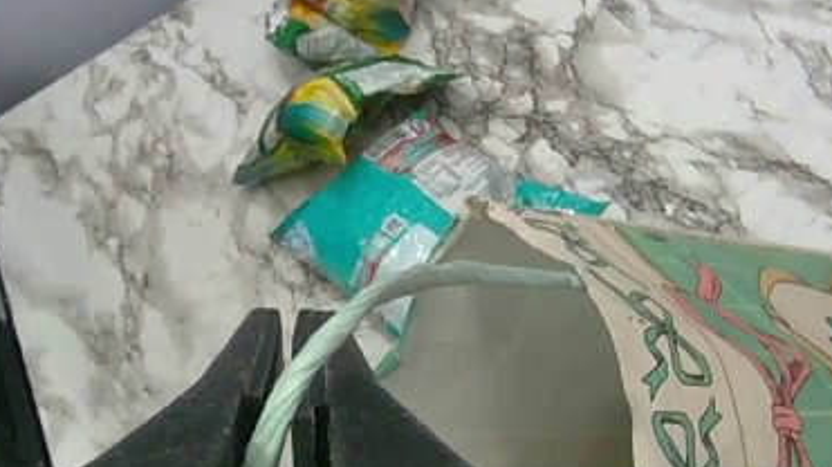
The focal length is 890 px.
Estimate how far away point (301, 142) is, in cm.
55.3
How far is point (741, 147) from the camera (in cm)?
51.9
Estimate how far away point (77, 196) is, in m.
0.697
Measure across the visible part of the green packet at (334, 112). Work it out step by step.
True size ≈ 14.2 cm
Opposite edges: (239, 183), (407, 59)
Apparent size = √((407 − 239)² + (183 − 59)²) = 209 px
